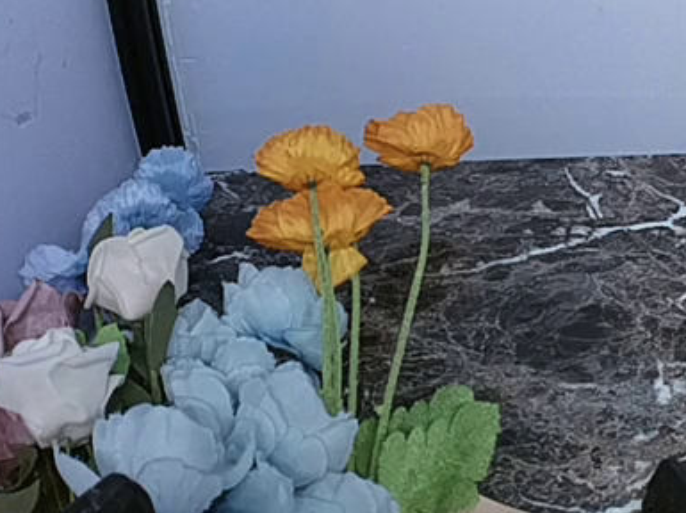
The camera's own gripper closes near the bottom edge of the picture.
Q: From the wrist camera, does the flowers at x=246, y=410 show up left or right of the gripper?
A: Left, as far as I can tell.
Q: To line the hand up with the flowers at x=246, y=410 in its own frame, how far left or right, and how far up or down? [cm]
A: The gripper should go 4.9 centimetres left and 5.7 centimetres down.
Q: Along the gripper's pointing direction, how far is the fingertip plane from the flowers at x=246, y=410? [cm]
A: About 8.0 centimetres along the axis.
